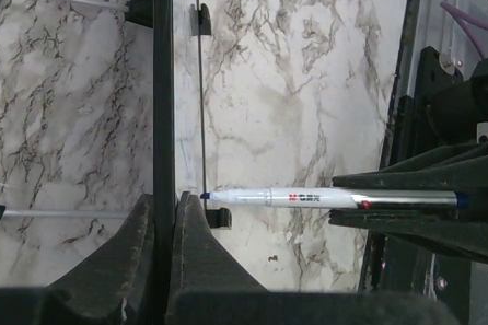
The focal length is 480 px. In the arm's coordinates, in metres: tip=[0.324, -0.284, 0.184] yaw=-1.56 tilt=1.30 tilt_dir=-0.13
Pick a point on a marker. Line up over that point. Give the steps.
Marker: pixel (274, 197)
Where the gripper would land: (49, 272)
Offset right in the image ≈ 0.074 m
Offset up in the image ≈ 0.023 m
Image right, in the arm's axes = (cos(yaw), sin(yaw)) = (cos(-1.56), sin(-1.56)) = (0.011, -1.000)
Image up, in the arm's axes = (-sin(yaw), cos(yaw)) = (1.000, 0.011)
Move = offset right * image right + offset up * image up = 0.074 * (0.011, -1.000) + 0.023 * (1.000, 0.011) = (0.024, -0.074) m
New position = tip + move = (0.324, -0.284) + (0.024, -0.074) = (0.348, -0.358) m
Length of the move = sqrt(0.024^2 + (-0.074)^2) = 0.078 m
Already lined up (within 0.02 m)? 0.078 >= 0.02, so no
